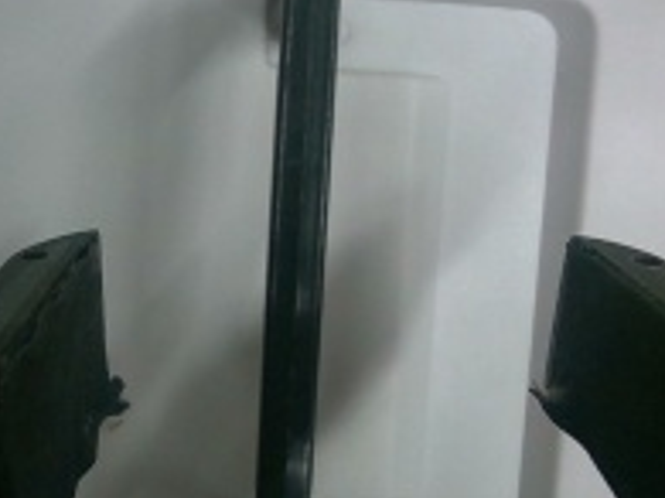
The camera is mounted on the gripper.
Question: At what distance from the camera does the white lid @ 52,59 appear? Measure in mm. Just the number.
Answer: 150

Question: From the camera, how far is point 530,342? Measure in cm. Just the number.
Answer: 16.6

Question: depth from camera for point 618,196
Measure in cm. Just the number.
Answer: 16.8

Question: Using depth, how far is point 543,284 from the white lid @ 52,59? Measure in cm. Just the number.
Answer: 11.5

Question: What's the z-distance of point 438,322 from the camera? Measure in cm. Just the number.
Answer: 16.2

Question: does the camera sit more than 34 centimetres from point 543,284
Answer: No.

